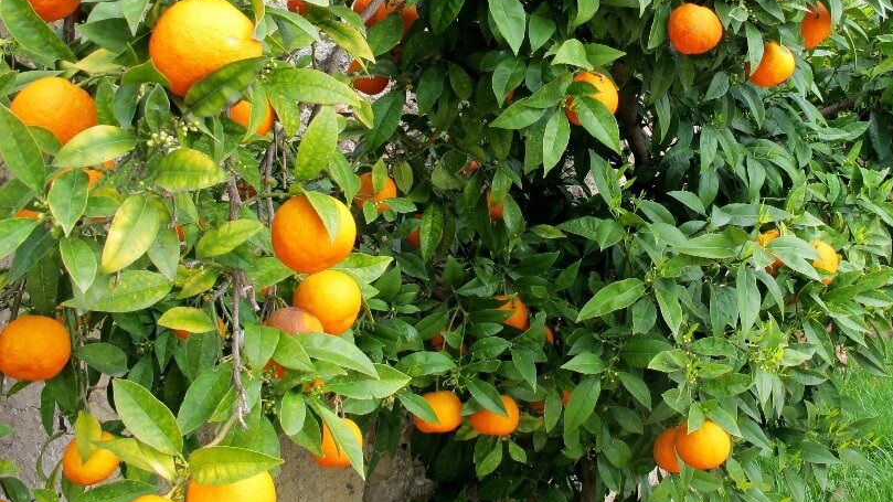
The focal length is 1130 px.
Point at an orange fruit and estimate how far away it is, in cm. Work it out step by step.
Location: (199, 40)
Opposite edges: (153, 62), (246, 17)
Apparent span = sqrt((246 - 153)^2 + (62 - 17)^2) = 103 px
Actual span: about 7.1 cm
Depth = focal length * actual span / apparent span = 1130 * 7.1 / 103 = 77.9 cm
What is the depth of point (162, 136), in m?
0.81
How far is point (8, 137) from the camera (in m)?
0.80
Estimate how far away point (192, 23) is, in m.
0.78
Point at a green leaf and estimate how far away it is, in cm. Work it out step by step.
Location: (229, 465)
Opposite edges: (189, 467), (284, 461)
Apparent span = sqrt((284 - 189)^2 + (467 - 461)^2) = 95 px
Actual span: about 7.0 cm
Depth = focal length * actual span / apparent span = 1130 * 7.0 / 95 = 83.3 cm
